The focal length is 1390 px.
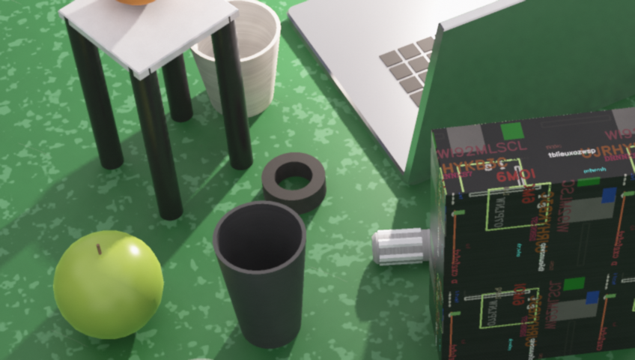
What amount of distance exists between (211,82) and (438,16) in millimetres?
232

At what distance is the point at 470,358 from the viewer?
3.392 feet

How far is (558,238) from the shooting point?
937mm

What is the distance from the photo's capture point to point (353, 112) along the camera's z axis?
1.220m

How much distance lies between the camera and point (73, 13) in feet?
3.505

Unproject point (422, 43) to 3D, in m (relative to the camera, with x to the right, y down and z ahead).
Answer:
(0.096, -0.124, 1.260)

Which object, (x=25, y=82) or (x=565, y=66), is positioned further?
(x=25, y=82)

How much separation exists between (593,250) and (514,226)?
6.7cm

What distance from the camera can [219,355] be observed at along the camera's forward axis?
1062 mm

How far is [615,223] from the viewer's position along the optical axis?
930mm

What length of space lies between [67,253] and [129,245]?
4.8 cm

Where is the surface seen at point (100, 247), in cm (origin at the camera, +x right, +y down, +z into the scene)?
(-16.3, 5.0, 104.0)

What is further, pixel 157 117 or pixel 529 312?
pixel 157 117

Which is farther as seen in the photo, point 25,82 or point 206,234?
point 25,82

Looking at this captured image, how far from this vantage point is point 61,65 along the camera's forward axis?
1.285 meters

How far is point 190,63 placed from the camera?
1278mm

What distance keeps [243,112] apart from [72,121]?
0.186 metres
